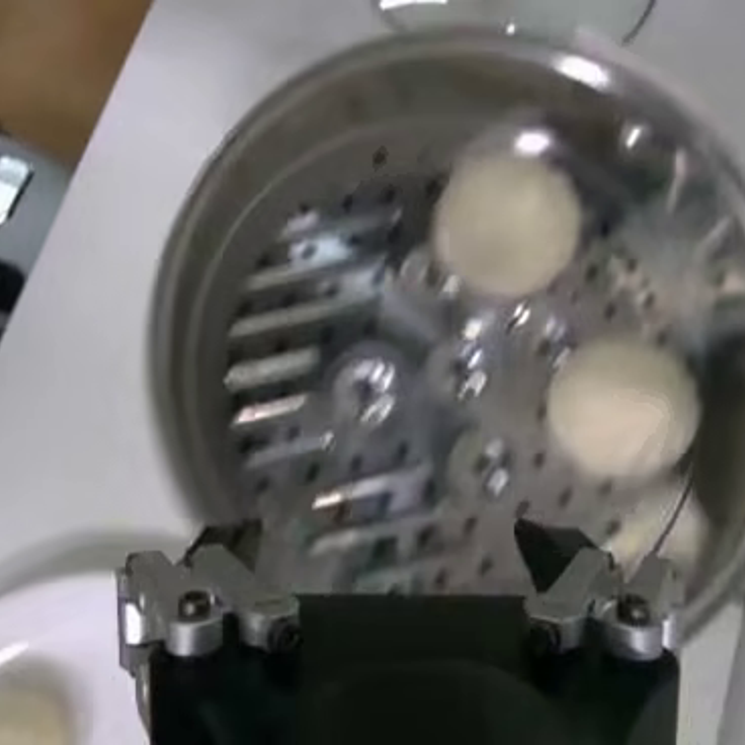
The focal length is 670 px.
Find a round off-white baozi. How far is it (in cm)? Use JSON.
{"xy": [507, 215], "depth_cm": 33.2}
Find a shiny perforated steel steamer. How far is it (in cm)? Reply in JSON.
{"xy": [349, 379], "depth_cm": 35.4}
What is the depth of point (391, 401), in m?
0.354
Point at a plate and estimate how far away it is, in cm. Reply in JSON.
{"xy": [49, 626], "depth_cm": 43.8}
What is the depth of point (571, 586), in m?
0.167
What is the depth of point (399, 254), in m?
0.366
